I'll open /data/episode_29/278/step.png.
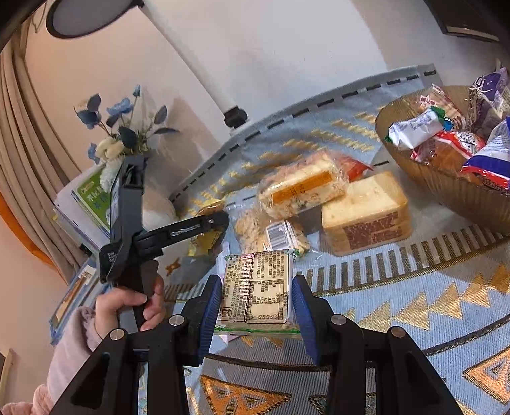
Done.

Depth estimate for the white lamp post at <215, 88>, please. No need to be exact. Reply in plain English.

Seen from the camera, the white lamp post at <215, 88> lies at a depth of 11 in.

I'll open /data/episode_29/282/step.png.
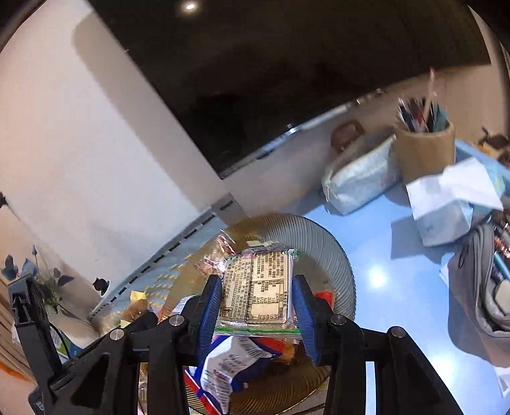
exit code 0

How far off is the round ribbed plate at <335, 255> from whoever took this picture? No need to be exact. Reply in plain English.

The camera sees the round ribbed plate at <335, 255> at a depth of 8 in.

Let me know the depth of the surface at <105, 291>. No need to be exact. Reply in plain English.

The surface at <105, 291> lies at roughly 13 in from the camera.

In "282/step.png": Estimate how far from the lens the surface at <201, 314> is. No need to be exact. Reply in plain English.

The estimated depth of the surface at <201, 314> from the camera is 3 in.

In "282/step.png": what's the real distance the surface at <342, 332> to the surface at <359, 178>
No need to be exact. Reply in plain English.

The 3D distance between the surface at <342, 332> and the surface at <359, 178> comes to 10 in.

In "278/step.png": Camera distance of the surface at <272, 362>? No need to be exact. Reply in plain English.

The image puts the surface at <272, 362> at a depth of 5 in.

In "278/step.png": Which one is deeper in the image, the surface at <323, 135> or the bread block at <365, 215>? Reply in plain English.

Between the bread block at <365, 215> and the surface at <323, 135>, the greater distance from the camera belongs to the surface at <323, 135>.

